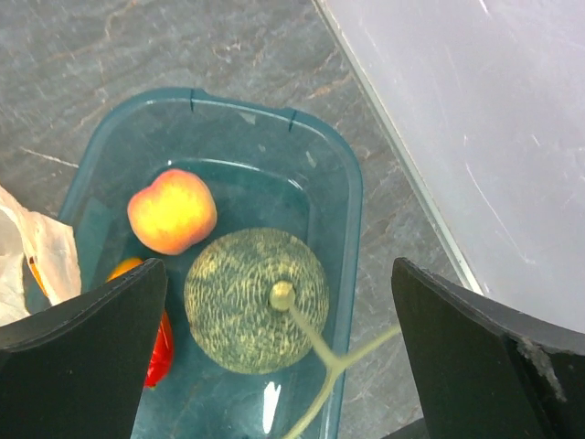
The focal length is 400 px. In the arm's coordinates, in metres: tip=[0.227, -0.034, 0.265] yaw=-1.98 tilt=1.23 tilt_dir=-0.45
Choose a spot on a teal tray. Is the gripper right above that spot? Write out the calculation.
Teal tray: pixel (271, 159)
Spot straight below the gripper: (253, 326)
Offset right in the image ≈ 0.016 m
Offset up in the image ≈ 0.177 m
Image right, in the arm's axes = (cos(yaw), sin(yaw)) = (cos(-1.98), sin(-1.98)) = (-0.398, -0.917)
Image up, in the arm's axes = (-sin(yaw), cos(yaw)) = (0.917, -0.398)
Move = offset right × image right + offset up × image up = 0.016 × (-0.398, -0.917) + 0.177 × (0.917, -0.398) = (0.156, -0.085) m
New position = tip + move = (0.227, -0.034) + (0.156, -0.085) = (0.383, -0.119) m
Distance to move = √(0.156² + (-0.085)²) = 0.178 m
Lined up (within 0.02 m)? 0.178 ≥ 0.02, so no
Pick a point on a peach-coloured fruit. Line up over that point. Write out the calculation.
Peach-coloured fruit: pixel (172, 209)
Spot straight below the gripper: (253, 326)
Offset right in the image ≈ -0.076 m
Offset up in the image ≈ 0.092 m
Image right, in the arm's axes = (cos(yaw), sin(yaw)) = (cos(-1.98), sin(-1.98)) = (-0.398, -0.917)
Image up, in the arm's axes = (-sin(yaw), cos(yaw)) = (0.917, -0.398)
Move = offset right × image right + offset up × image up = -0.076 × (-0.398, -0.917) + 0.092 × (0.917, -0.398) = (0.115, 0.033) m
New position = tip + move = (0.227, -0.034) + (0.115, 0.033) = (0.342, -0.001) m
Distance to move = √(0.115² + 0.033²) = 0.120 m
Lined up already (within 0.02 m)? 0.120 ≥ 0.02, so no
